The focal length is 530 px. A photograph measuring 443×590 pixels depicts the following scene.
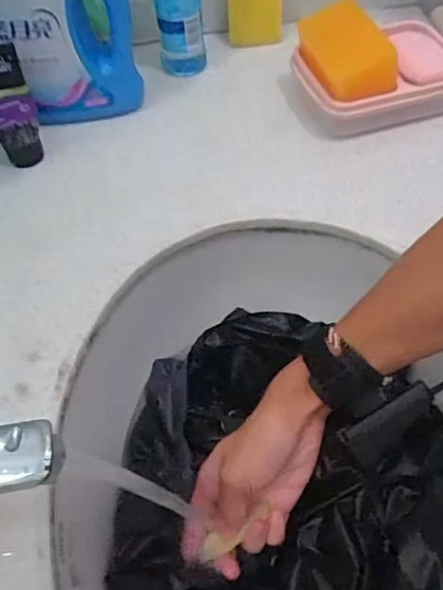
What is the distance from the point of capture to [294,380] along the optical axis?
380mm

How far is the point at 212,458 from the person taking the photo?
16.11 inches

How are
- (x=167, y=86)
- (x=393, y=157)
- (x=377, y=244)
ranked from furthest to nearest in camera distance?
(x=167, y=86), (x=393, y=157), (x=377, y=244)

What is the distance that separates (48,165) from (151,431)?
270 mm

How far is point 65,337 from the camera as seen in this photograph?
0.403 m

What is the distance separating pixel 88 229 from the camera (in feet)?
1.556

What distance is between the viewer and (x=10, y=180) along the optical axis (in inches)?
20.21

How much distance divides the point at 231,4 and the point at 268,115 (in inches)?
6.31

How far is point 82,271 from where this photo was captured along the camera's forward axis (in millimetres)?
445

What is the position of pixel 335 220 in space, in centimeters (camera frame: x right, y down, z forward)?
(9.8, -6.3, 46.3)

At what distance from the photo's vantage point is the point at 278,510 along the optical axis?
395 millimetres

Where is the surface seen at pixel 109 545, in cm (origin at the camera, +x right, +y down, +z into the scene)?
(-8.3, 18.7, 38.8)

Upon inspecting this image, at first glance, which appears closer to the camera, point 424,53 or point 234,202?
point 234,202

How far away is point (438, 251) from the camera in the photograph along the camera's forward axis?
0.316m

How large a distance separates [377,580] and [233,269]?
290mm

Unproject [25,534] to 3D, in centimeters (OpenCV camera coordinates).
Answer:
(-11.9, 14.5, 31.8)

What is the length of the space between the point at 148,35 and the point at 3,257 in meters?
0.346

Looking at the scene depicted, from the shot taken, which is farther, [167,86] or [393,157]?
[167,86]

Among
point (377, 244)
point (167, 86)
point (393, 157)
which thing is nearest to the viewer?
point (377, 244)

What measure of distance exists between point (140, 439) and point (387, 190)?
31.4 centimetres

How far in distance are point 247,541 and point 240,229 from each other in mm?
257

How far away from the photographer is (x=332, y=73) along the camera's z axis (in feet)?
1.621

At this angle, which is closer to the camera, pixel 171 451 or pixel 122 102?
pixel 171 451
